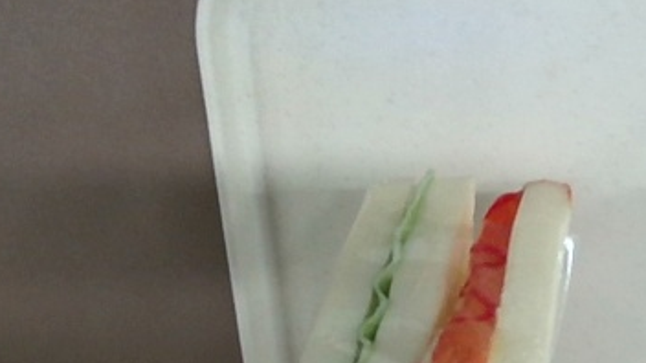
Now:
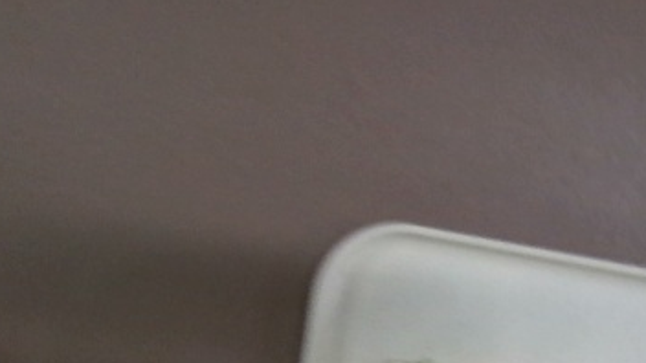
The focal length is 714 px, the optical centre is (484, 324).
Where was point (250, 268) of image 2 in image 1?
[100, 34]
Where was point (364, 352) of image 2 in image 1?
[295, 126]
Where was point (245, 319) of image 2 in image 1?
[117, 115]
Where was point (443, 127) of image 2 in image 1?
out of view
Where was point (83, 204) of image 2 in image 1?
out of view
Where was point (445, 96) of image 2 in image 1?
out of view
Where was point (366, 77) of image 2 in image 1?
out of view
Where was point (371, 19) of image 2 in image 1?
out of view
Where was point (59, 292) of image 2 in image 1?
out of view
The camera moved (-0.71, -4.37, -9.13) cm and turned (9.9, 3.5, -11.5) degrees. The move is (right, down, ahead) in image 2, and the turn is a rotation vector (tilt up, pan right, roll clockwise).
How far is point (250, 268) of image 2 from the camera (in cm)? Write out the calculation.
Same point in image 1: (100, 34)
Lens distortion: small
Without the rotation = (100, 34) rotated by (-9.9, -3.5, 11.5) degrees = (121, 91)
Disparity in y = 91 - 268 = -177 px
Pixels from centre = 91 - 324 = -233 px
Depth = (focal length × move down - pixels from centre × move ahead) / disparity = (714 × (-4.37) - (-233) × (-9.13)) / (-177) = (-3120.18 - 2127.29) / (-177) = -5247.47 / (-177) = 29.6 cm
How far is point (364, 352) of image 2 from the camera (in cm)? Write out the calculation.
Same point in image 1: (295, 126)
Lens distortion: small
Without the rotation = (295, 126) rotated by (-9.9, -3.5, 11.5) degrees = (286, 214)
Disparity in y = 214 - 352 = -138 px
Pixels from centre = 214 - 324 = -110 px
Depth = (focal length × move down - pixels from centre × move ahead) / disparity = (714 × (-4.37) - (-110) × (-9.13)) / (-138) = (-3120.18 - 1004.3) / (-138) = -4124.48 / (-138) = 29.9 cm
